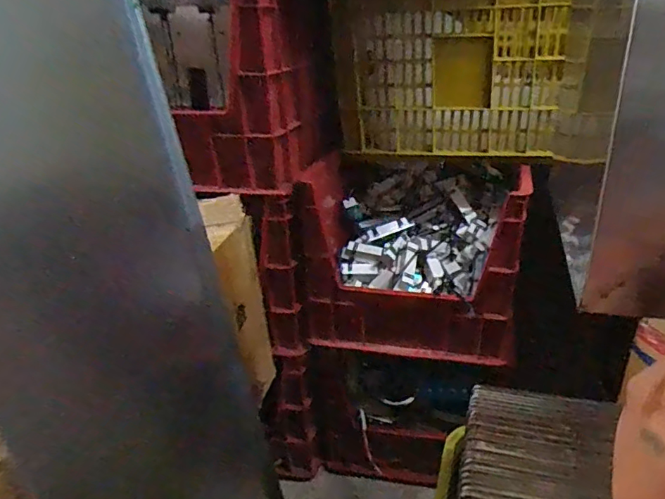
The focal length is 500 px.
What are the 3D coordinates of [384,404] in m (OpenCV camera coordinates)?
(0.118, 0.338, 1.086)

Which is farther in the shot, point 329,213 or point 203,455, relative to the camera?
point 329,213

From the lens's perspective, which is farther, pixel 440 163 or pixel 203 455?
pixel 440 163

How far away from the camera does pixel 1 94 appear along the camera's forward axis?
0.369 metres

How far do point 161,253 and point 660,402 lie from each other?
600 mm

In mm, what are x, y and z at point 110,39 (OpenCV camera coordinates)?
(-215, -207, 534)

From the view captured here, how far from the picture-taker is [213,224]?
80.0 cm

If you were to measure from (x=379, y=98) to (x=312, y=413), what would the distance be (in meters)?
0.672

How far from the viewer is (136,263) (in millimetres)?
665

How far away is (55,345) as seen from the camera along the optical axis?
682 mm

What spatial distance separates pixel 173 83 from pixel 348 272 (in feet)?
1.540

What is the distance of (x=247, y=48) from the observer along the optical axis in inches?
31.20

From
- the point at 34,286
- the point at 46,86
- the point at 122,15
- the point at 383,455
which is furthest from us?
the point at 383,455

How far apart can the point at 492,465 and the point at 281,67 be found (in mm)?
689

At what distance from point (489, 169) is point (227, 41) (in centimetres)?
59.3

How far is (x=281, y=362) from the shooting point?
104.2 centimetres

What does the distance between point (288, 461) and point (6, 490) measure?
736 millimetres

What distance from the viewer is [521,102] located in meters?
0.911

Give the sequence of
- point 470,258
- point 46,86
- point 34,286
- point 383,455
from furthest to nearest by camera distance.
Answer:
point 383,455 → point 470,258 → point 34,286 → point 46,86

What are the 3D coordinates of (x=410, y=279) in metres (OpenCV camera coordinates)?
(0.159, 0.061, 0.987)

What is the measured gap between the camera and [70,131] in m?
0.497

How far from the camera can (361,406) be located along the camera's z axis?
1092mm

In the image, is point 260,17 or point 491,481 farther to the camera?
point 260,17
